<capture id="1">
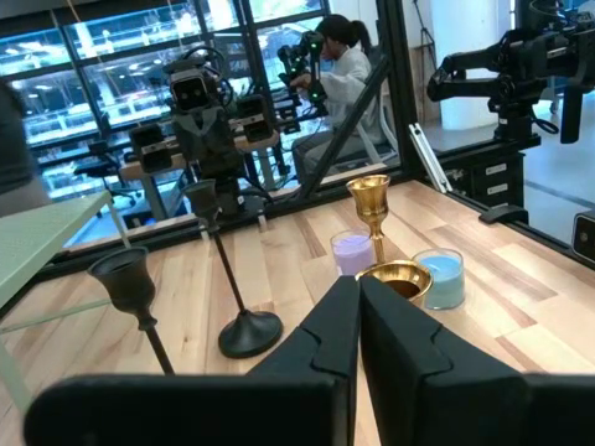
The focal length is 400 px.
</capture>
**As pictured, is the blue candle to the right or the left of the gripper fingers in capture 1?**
right

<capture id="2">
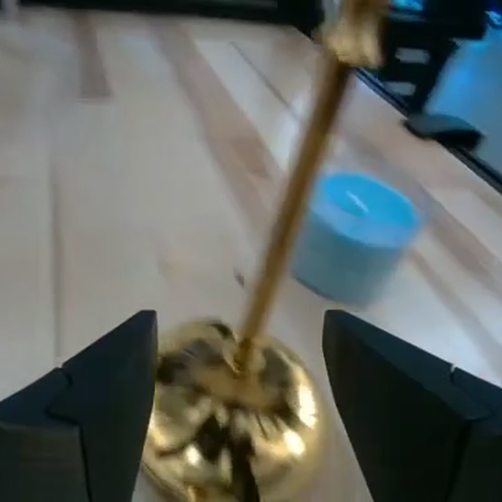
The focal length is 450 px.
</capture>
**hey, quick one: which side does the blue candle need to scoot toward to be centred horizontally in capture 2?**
left

